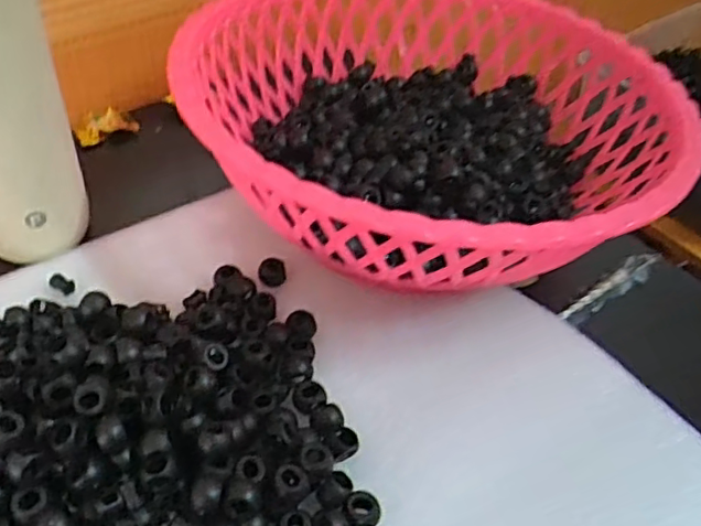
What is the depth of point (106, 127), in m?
0.528
